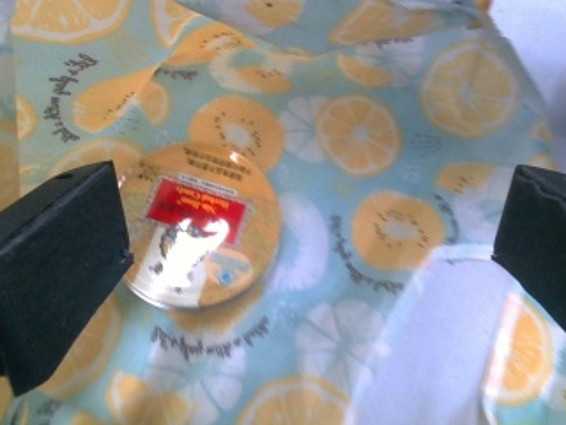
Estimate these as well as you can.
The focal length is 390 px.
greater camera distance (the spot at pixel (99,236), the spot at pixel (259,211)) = spot at pixel (259,211)
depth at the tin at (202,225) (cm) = 15.4
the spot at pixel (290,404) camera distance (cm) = 15.4
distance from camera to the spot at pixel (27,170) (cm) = 17.3
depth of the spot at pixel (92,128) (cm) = 18.3
